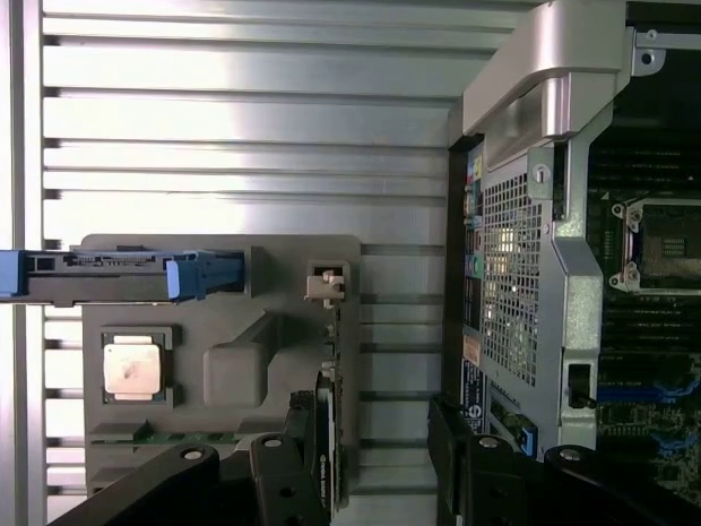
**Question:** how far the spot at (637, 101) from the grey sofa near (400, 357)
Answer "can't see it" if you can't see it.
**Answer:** can't see it

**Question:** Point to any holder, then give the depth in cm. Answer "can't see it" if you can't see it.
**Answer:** (285, 258), 35.2 cm

